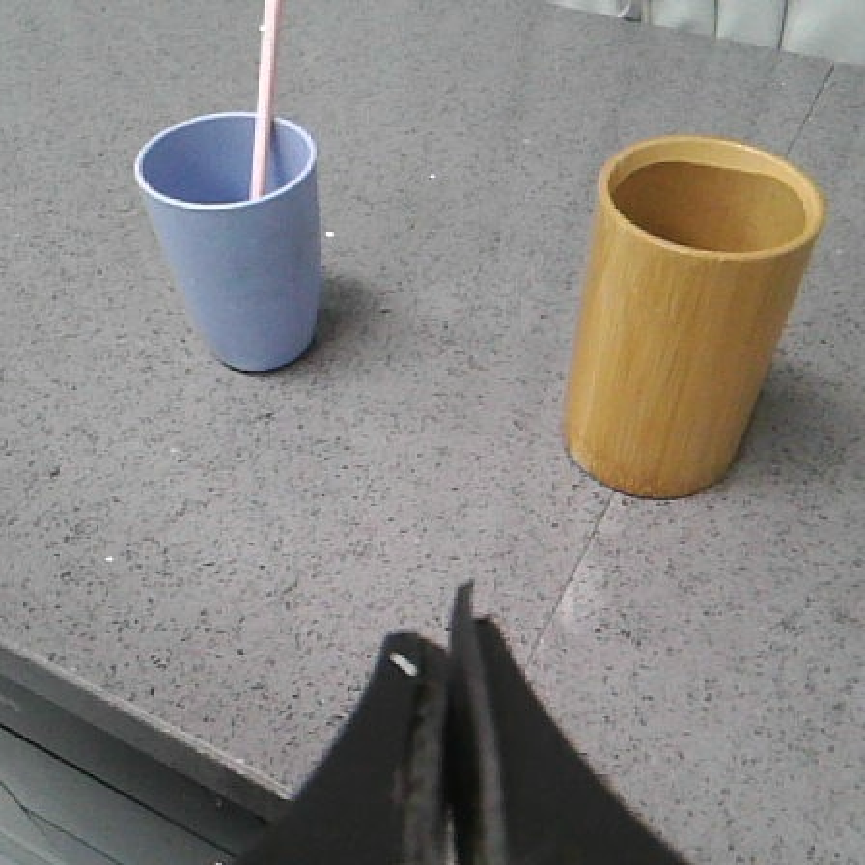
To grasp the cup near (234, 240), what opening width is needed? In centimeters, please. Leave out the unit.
7.1
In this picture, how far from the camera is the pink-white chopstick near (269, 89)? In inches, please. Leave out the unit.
17.0
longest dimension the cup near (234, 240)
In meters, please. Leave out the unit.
0.118
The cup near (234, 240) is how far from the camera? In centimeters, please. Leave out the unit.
40.5
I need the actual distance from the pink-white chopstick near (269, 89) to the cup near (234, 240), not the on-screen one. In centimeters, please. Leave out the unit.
7.9
